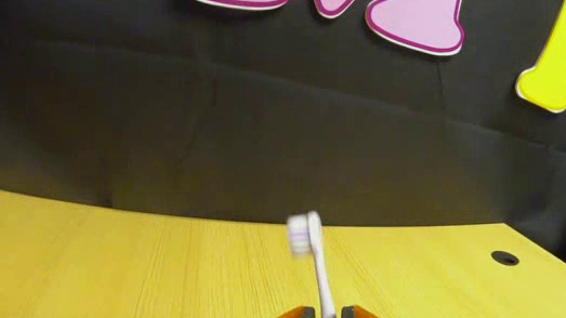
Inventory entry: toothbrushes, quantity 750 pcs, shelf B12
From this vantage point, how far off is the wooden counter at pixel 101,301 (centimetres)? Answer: It's roughly 28.1 cm from the lens.
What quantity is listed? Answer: 750 pcs
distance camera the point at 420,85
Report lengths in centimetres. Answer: Roughly 41.3 cm.
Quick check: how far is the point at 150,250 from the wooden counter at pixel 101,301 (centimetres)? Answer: I'd say 11.0 cm.
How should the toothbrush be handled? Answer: Hold it by the handle and avoid touching the bristles to keep them clean.
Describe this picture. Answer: A white toothbrush is held by an orange-tipped gripper above a light wooden table, with a black backdrop carrying pink and yellow cutout shapes behind it.
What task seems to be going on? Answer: The gripper seems to be picking up or moving a toothbrush.
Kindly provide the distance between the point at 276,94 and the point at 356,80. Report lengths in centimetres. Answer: About 9.8 cm, straight-line.
